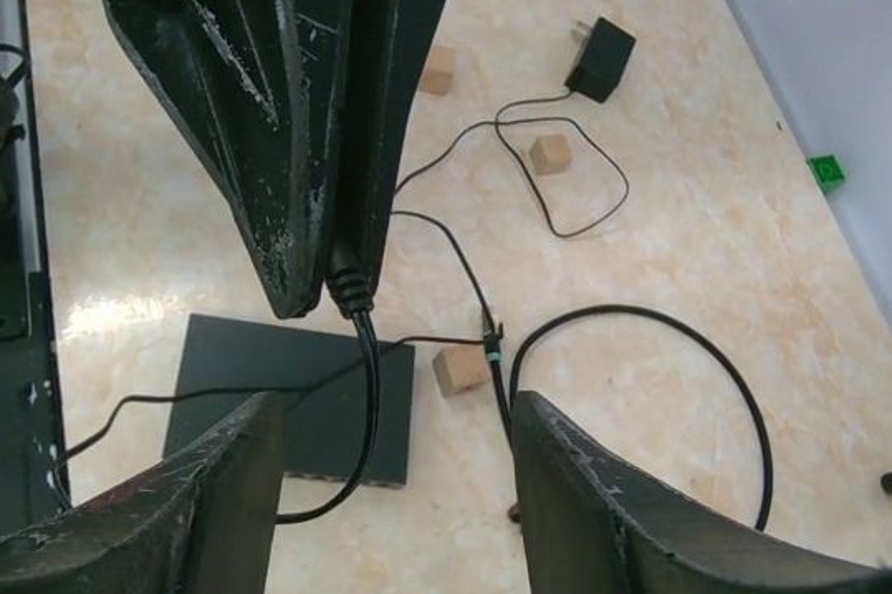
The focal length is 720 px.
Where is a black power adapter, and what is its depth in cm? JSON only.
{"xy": [601, 57], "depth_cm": 66.6}
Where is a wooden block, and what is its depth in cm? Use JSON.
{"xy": [460, 371], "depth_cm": 51.3}
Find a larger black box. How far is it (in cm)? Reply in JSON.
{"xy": [262, 366], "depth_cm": 48.4}
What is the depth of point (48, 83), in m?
0.555
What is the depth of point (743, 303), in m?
0.635
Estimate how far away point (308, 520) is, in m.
0.478
